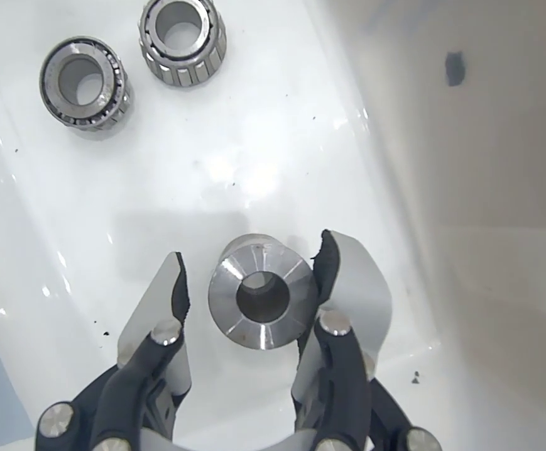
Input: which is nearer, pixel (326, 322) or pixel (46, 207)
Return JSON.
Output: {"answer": "pixel (326, 322)"}
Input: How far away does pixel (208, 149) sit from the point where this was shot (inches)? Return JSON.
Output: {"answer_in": 5.7}
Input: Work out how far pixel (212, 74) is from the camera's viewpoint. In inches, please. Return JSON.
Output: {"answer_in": 5.6}
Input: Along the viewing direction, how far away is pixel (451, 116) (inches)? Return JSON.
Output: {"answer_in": 4.2}
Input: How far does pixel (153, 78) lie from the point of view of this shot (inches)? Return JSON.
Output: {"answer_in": 5.5}
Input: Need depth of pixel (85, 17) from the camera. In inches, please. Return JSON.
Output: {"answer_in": 5.4}
